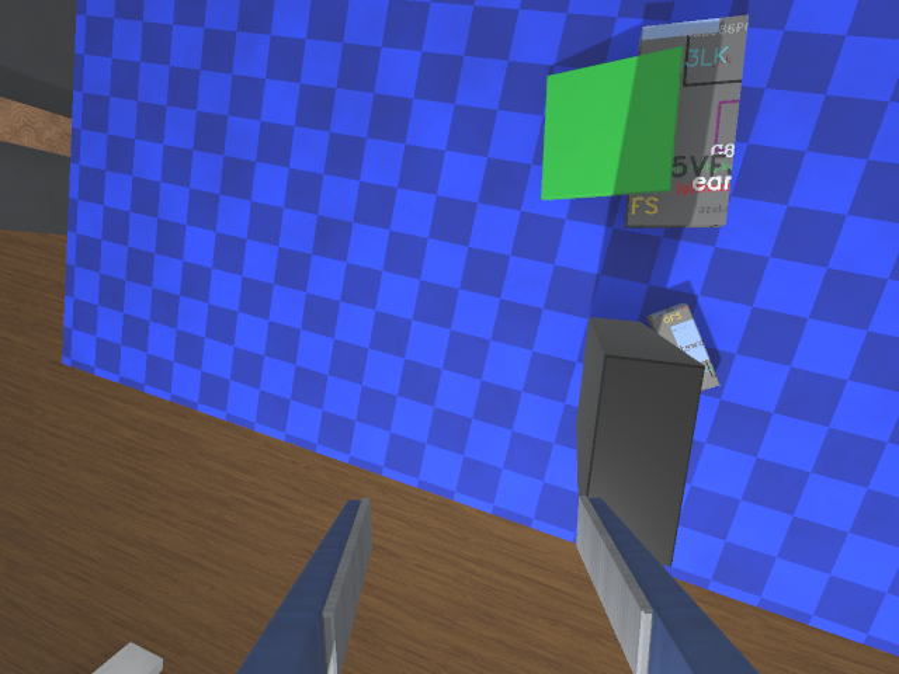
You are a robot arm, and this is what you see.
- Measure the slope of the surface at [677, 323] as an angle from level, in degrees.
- 0°
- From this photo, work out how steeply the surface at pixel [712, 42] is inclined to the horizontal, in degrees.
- 0°
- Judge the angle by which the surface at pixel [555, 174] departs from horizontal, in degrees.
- 17°
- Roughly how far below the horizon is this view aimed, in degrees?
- 73°
